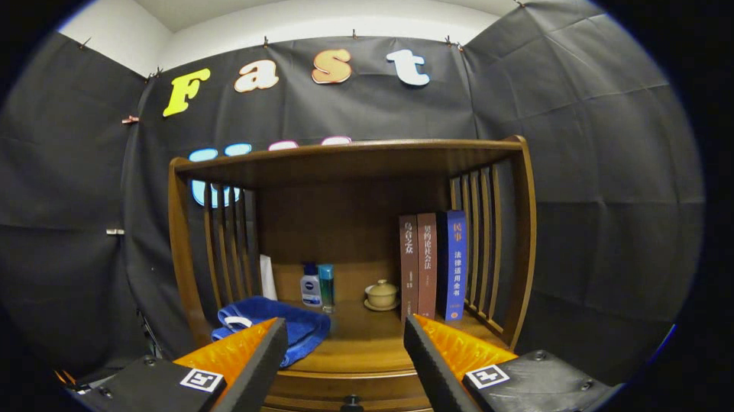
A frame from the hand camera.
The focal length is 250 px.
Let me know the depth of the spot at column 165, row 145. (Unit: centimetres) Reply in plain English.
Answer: In this image, the depth of the spot at column 165, row 145 is roughly 91.4 cm.
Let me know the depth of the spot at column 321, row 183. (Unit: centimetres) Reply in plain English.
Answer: In this image, the depth of the spot at column 321, row 183 is roughly 63.6 cm.
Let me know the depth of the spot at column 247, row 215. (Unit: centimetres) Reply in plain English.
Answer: In this image, the depth of the spot at column 247, row 215 is roughly 60.7 cm.
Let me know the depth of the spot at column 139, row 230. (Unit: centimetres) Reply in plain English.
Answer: In this image, the depth of the spot at column 139, row 230 is roughly 85.8 cm.
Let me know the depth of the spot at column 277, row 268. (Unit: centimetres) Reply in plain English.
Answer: In this image, the depth of the spot at column 277, row 268 is roughly 63.8 cm.
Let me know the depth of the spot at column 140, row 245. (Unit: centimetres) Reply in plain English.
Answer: In this image, the depth of the spot at column 140, row 245 is roughly 85.5 cm.
